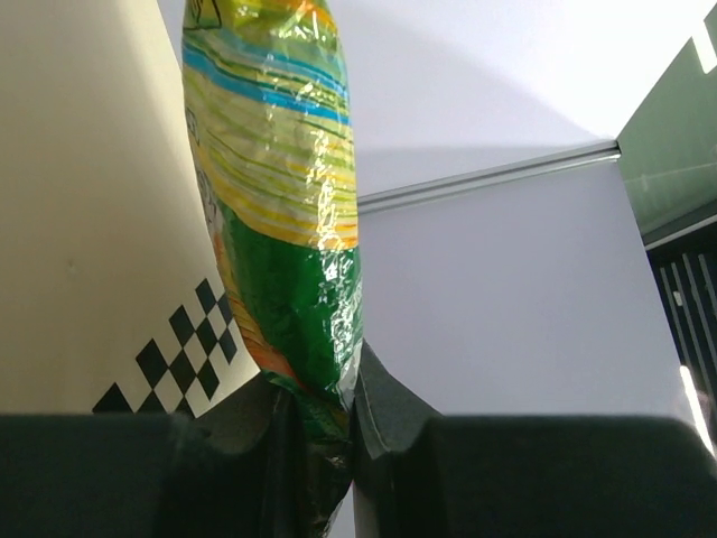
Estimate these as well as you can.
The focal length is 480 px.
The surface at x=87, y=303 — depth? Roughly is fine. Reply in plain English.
5 inches or so.
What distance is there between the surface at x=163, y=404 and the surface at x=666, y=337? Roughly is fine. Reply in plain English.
It comes to 38 inches.
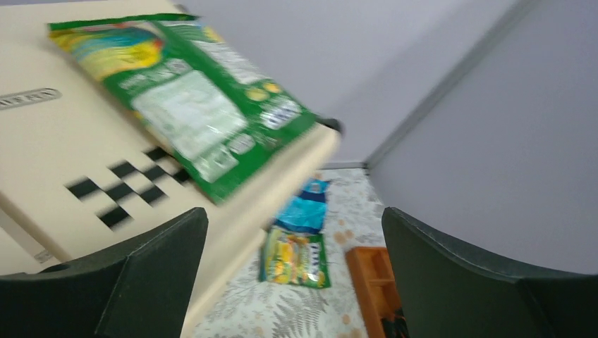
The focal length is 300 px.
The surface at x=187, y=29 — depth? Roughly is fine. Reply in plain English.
10 inches or so.
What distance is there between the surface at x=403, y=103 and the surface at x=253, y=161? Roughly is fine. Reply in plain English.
It comes to 31 inches.
